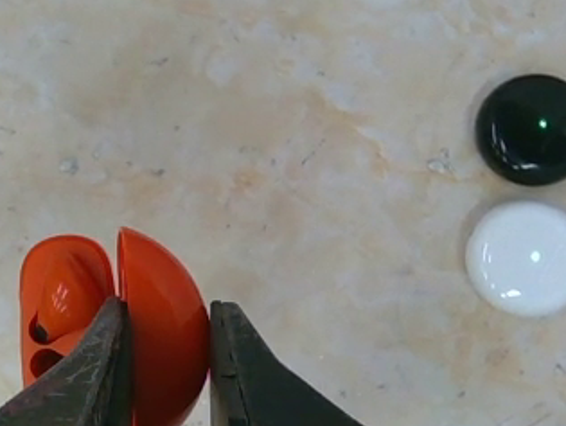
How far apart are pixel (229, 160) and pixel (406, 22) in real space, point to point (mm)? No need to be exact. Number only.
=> 105
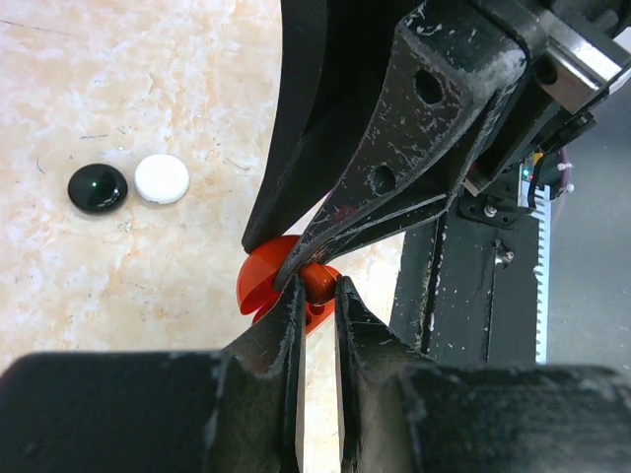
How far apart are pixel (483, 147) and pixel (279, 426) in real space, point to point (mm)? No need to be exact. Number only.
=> 89
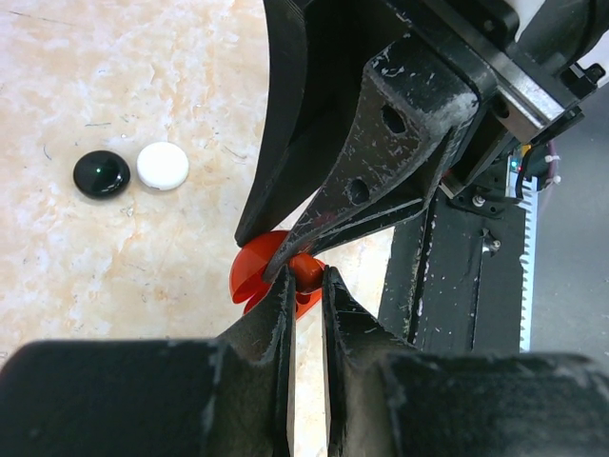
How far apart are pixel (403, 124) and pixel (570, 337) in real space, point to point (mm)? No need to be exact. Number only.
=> 441
